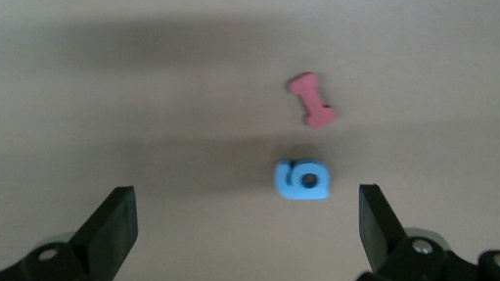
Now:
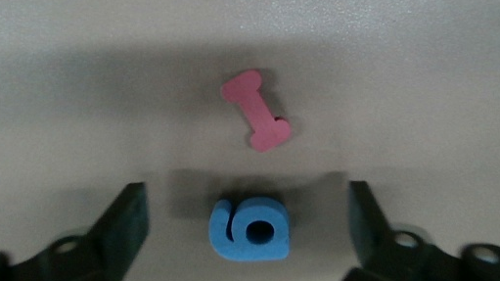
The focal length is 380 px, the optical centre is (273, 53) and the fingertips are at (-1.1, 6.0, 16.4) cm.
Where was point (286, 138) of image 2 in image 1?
[332, 119]
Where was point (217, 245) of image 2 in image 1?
[280, 188]
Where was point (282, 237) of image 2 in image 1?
[324, 184]
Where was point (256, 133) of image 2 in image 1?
[311, 116]
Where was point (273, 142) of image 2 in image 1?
[323, 122]
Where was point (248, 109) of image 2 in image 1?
[306, 99]
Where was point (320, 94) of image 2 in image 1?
[357, 84]
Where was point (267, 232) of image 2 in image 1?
[314, 181]
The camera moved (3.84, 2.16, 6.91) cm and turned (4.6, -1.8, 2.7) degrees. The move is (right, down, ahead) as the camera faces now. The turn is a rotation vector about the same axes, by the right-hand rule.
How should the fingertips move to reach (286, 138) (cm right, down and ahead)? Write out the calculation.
Same point in image 1: (332, 119)
Lens distortion: small
Corrected for the turn = (332, 119) rotated by (-4.6, 1.8, -2.7) degrees = (349, 148)
Shift in x = 349 - 286 = 63 px
Pixels from centre = 349 - 273 = 76 px
Depth = (focal length * move right - pixels from centre * move ahead) / shift = (380 * 3.84 - 76 * 6.91) / 63 = (1459.2 - 525.16) / 63 = 934.04 / 63 = 14.8 cm
Right of the camera = (x - centre x) * depth / focal length = (286 - 273) * 14.8 / 380 = 0.5 cm
Down from the camera = (y - centre y) * depth / focal length = (138 - 53) * 14.8 / 380 = 3.3 cm
From the fingertips = (right, down, depth) - fingertips = (0.5, 3.3, 14.8) - (-1.1, 6.0, 16.4) = (1.6, -2.7, -1.6) cm
Between the fingers? no
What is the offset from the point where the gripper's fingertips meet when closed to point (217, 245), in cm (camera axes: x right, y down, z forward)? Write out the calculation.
Same point in image 1: (280, 188)
Lens distortion: small
Corrected for the turn = (280, 188) rotated by (-4.6, 1.8, -2.7) degrees = (300, 223)
Shift in x = 300 - 217 = 83 px
Pixels from centre = 300 - 273 = 27 px
Depth = (focal length * move right - pixels from centre * move ahead) / shift = (380 * 3.84 - 27 * 6.91) / 83 = (1459.2 - 186.57) / 83 = 1272.63 / 83 = 15.3 cm
Right of the camera = (x - centre x) * depth / focal length = (217 - 273) * 15.3 / 380 = -2.3 cm
Down from the camera = (y - centre y) * depth / focal length = (245 - 53) * 15.3 / 380 = 7.7 cm
From the fingertips = (right, down, depth) - fingertips = (-2.3, 7.7, 15.3) - (-1.1, 6.0, 16.4) = (-1.2, 1.7, -1.1) cm
Between the fingers? maybe
